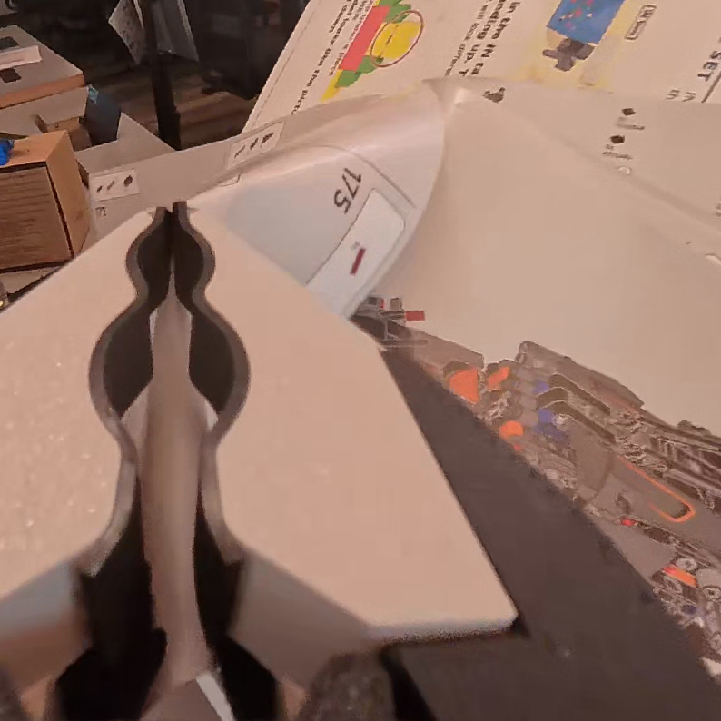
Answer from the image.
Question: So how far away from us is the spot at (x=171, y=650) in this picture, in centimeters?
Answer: 13.1 cm

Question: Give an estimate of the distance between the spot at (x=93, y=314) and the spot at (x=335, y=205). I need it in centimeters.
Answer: 8.8 cm

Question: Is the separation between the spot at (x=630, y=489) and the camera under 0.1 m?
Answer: no

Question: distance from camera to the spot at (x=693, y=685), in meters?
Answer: 0.072 m

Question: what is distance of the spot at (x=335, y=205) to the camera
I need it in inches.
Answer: 6.8 in

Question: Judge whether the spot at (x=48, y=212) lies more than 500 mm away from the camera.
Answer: yes

